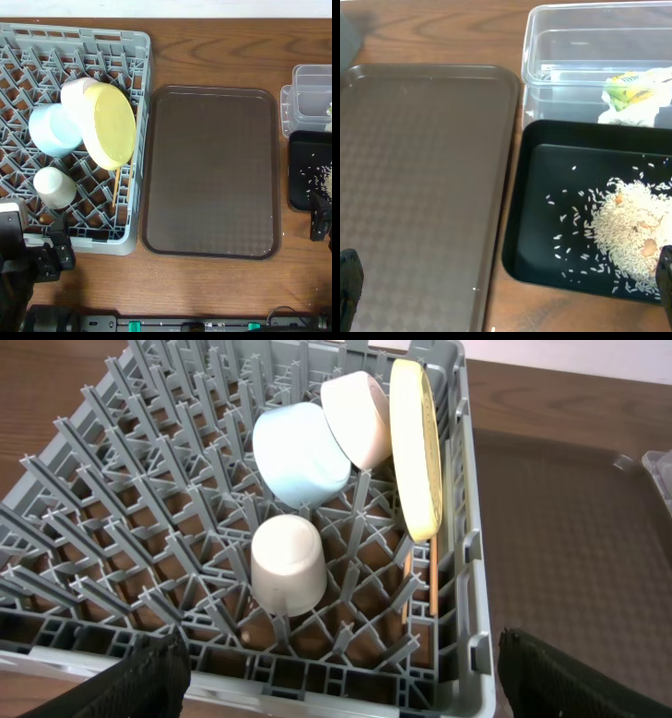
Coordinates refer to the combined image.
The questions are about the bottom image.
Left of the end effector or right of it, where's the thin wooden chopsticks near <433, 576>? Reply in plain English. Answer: The side of the gripper that the thin wooden chopsticks near <433, 576> is on is the right.
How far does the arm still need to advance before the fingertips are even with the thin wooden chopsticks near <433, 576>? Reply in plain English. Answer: Ignoring sideways offset, the thin wooden chopsticks near <433, 576> is ahead of the fingertips along the gripper's pointing direction by 0.243 metres.
